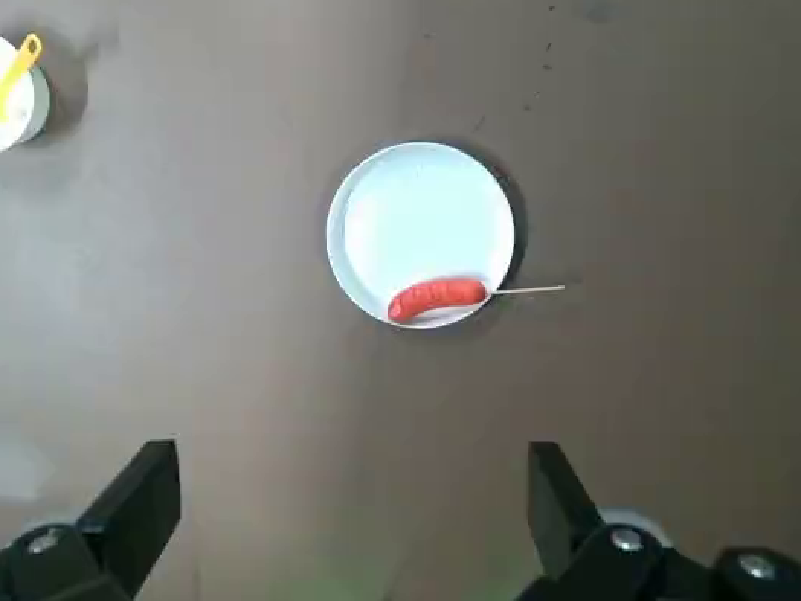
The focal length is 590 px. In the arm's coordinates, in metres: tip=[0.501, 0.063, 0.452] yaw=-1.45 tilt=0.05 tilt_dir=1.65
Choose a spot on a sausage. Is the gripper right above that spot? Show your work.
Sausage: pixel (437, 301)
Where the gripper would land: (406, 244)
Error right in the image: about 0.031 m
Error up in the image: about -0.053 m
Image right, in the arm's axes = (cos(yaw), sin(yaw)) = (cos(-1.45), sin(-1.45)) = (0.121, -0.993)
Image up, in the arm's axes = (-sin(yaw), cos(yaw)) = (0.993, 0.121)
Move = error right * image right + error up * image up = 0.031 * (0.121, -0.993) + (-0.053) * (0.993, 0.121) = (-0.049, -0.037) m
Target = tip + move = (0.501, 0.063) + (-0.049, -0.037) = (0.452, 0.026) m
Distance to move = sqrt((-0.049)^2 + (-0.037)^2) = 0.061 m
Lined up (within 0.02 m)? 0.061 >= 0.02, so no
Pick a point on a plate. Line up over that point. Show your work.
Plate: pixel (417, 223)
Where the gripper would land: (406, 244)
Error right in the image: about 0.012 m
Error up in the image: about 0.021 m
Image right, in the arm's axes = (cos(yaw), sin(yaw)) = (cos(-1.45), sin(-1.45)) = (0.121, -0.993)
Image up, in the arm's axes = (-sin(yaw), cos(yaw)) = (0.993, 0.121)
Move = error right * image right + error up * image up = 0.012 * (0.121, -0.993) + 0.021 * (0.993, 0.121) = (0.022, -0.009) m
Target = tip + move = (0.501, 0.063) + (0.022, -0.009) = (0.523, 0.054) m
Distance to move = sqrt(0.022^2 + (-0.009)^2) = 0.024 m
Lined up already (within 0.02 m)? 0.024 >= 0.02, so no
